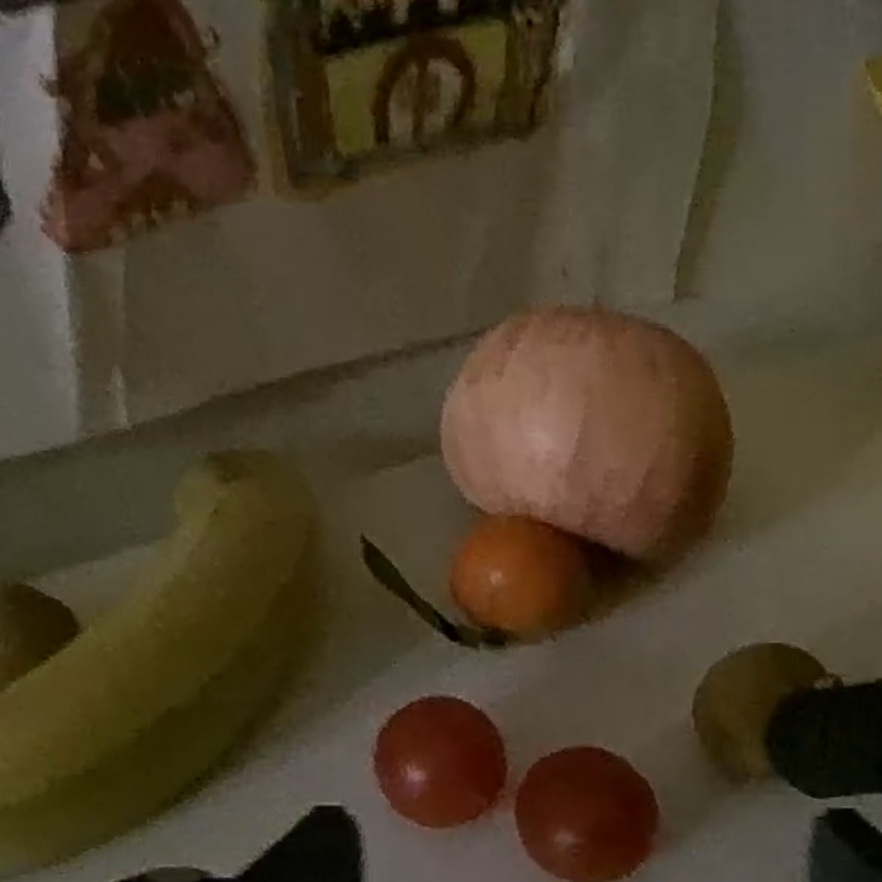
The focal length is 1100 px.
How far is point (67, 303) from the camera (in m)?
0.221
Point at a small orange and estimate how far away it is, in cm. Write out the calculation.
Position in the image: (519, 573)
Edge pixels: (454, 556), (591, 599)
Apparent size = √((591 - 454)² + (599 - 556)²) = 144 px
Real size ≈ 3.2 cm
Distance = focal length × real size / apparent size = 1100 × 3.2 / 144 = 24.4 cm
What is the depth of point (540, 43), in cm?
26.1
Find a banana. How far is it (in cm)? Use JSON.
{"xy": [131, 712], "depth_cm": 18.8}
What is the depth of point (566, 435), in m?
0.236
